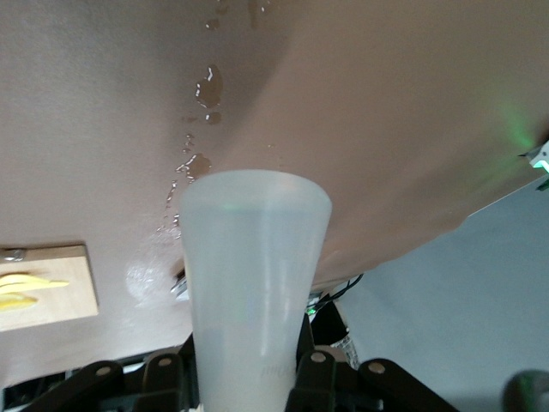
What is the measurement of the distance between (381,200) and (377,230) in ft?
0.577

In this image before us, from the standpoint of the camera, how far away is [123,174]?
313mm

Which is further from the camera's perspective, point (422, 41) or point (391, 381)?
point (422, 41)

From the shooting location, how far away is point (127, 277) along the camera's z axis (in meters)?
0.577

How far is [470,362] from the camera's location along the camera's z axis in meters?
1.469

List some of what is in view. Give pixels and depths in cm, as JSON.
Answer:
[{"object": "sauce", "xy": [199, 166], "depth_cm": 33.0}]

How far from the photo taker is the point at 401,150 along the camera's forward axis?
0.408 m

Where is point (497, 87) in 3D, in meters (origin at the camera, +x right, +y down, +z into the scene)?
(0.225, -0.123, 0.336)

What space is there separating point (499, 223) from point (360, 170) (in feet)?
3.834

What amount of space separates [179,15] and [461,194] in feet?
1.981

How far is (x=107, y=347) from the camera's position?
121.5 cm

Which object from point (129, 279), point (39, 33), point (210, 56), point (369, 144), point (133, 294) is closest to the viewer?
point (39, 33)

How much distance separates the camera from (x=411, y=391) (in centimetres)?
9.6

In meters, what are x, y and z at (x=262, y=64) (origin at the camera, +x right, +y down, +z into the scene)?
(-0.010, -0.102, 0.237)

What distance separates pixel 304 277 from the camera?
13.1cm

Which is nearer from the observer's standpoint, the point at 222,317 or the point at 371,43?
the point at 222,317

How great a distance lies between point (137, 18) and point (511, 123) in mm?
440

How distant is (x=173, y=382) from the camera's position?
0.334 feet
